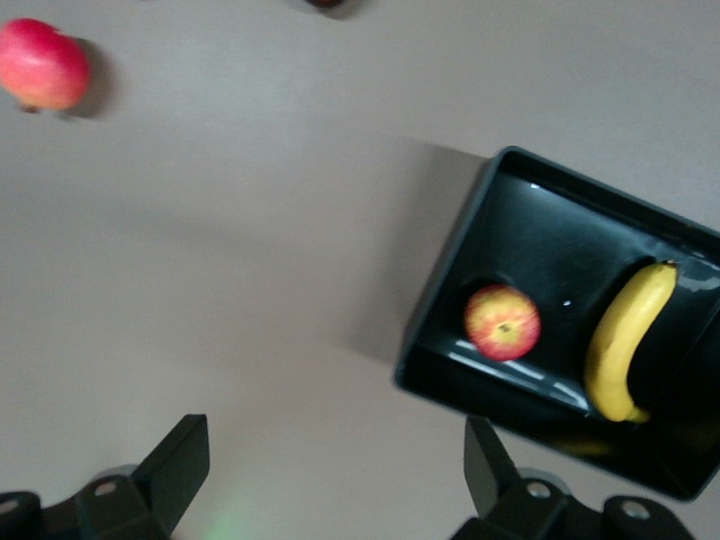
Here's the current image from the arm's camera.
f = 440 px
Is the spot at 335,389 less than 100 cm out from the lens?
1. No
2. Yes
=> 2
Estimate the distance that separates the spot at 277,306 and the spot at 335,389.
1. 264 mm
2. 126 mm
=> 2
